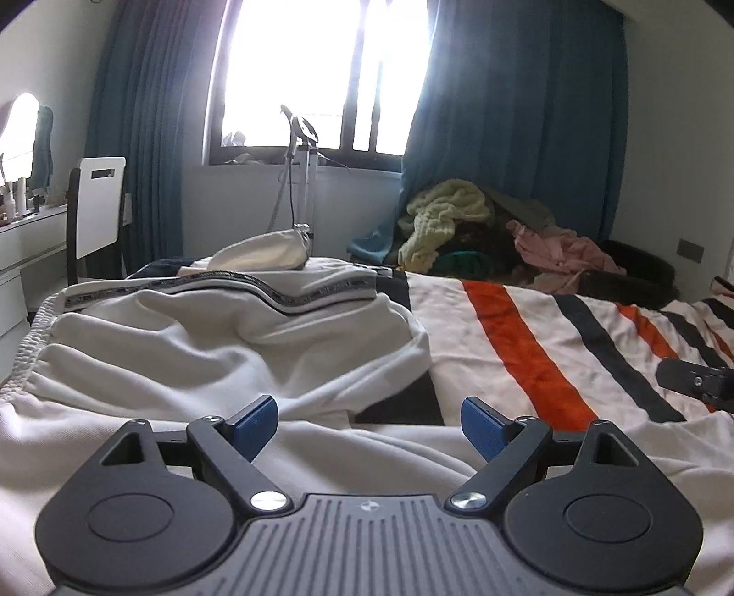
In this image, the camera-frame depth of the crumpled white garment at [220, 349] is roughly 324 mm.
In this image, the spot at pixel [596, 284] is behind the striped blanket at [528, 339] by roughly 620 mm.
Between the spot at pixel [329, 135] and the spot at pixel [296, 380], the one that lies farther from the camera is the spot at pixel [329, 135].
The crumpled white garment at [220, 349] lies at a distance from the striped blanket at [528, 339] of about 455 mm.
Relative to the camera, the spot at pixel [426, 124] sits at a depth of 1468 mm.
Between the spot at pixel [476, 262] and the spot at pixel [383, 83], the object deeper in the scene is the spot at pixel [383, 83].
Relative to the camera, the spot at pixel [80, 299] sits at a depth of 323 mm.
